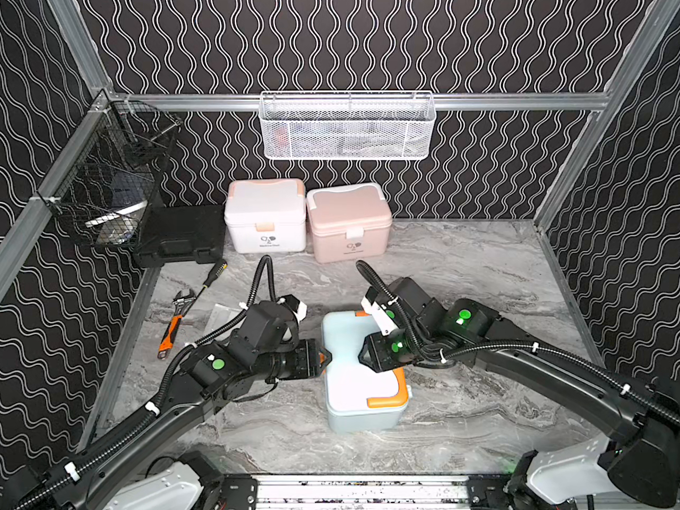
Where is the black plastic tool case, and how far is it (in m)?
(172, 235), 1.132 m
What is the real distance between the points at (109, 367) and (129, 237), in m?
0.388
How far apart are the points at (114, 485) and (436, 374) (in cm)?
67.0
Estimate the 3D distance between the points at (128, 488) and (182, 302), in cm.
54.0
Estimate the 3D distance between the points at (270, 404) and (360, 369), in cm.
24.6
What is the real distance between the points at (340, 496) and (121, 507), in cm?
41.3
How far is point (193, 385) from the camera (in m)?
0.516
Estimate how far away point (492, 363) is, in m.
0.500
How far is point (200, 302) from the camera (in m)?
1.048
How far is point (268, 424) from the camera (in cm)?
85.5
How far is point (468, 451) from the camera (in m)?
0.819
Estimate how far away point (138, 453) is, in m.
0.449
